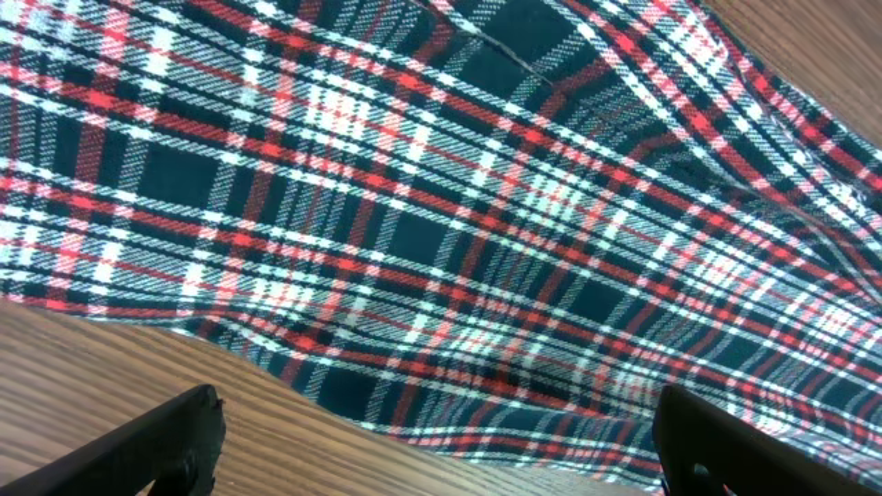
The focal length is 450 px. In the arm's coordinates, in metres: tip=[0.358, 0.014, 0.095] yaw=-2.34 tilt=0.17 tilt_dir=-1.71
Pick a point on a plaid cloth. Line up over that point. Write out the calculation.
Plaid cloth: at (500, 208)
Spot straight below the gripper: (406, 244)
Gap right in the image ≈ 0.041 m
Gap up in the image ≈ 0.014 m
Image right, in the arm's axes = (cos(yaw), sin(yaw)) = (cos(-2.34), sin(-2.34)) = (-0.696, -0.718)
Image up, in the arm's axes = (-sin(yaw), cos(yaw)) = (0.718, -0.696)
Move = gap right * image right + gap up * image up = 0.041 * (-0.696, -0.718) + 0.014 * (0.718, -0.696) = (-0.018, -0.039) m
New position = tip + move = (0.358, 0.014) + (-0.018, -0.039) = (0.340, -0.025) m
Length of the move = sqrt((-0.018)^2 + (-0.039)^2) = 0.043 m
Lined up before the move (within 0.02 m)? 0.043 >= 0.02, so no
